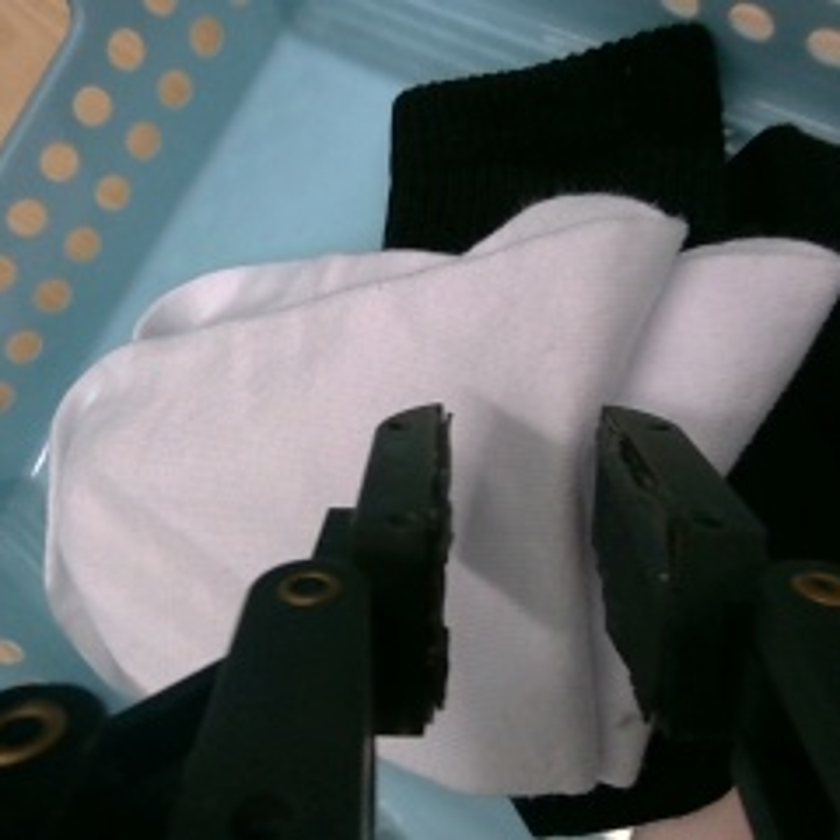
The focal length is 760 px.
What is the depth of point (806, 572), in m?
0.070
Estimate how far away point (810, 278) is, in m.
0.111
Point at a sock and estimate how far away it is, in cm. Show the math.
Pixel: (596, 120)
Endpoints: (394, 143), (723, 133)
Apparent size = √((723 - 394)² + (143 - 133)²) = 329 px
True size ≈ 6.9 cm
Depth = focal length · true size / apparent size = 760 · 6.9 / 329 = 15.9 cm
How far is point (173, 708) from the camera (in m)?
0.062
